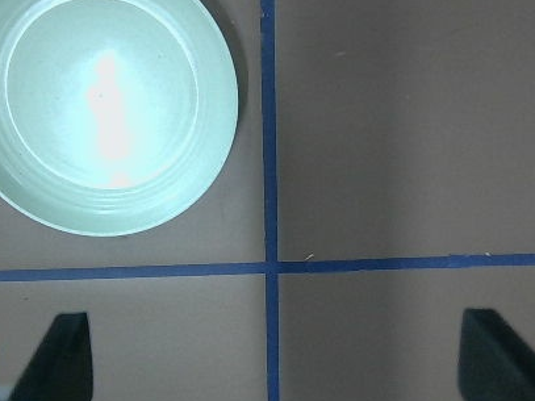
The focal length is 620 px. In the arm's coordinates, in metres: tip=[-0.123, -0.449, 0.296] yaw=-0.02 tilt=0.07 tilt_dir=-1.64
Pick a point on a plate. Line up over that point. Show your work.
Plate: at (92, 87)
Where the gripper would land: (256, 115)
Gap right in the picture ≈ -0.115 m
Gap up in the picture ≈ 0.024 m
Picture right, in the arm's axes = (cos(yaw), sin(yaw)) = (cos(-0.02), sin(-0.02)) = (1.000, -0.020)
Picture up, in the arm's axes = (-sin(yaw), cos(yaw)) = (0.020, 1.000)
Move = gap right × picture right + gap up × picture up = -0.115 × (1.000, -0.020) + 0.024 × (0.020, 1.000) = (-0.115, 0.026) m
New position = tip + move = (-0.123, -0.449) + (-0.115, 0.026) = (-0.238, -0.423) m
Distance to move = √((-0.115)² + 0.026²) = 0.118 m
Lined up to begin with (within 0.02 m)? 0.118 ≥ 0.02, so no
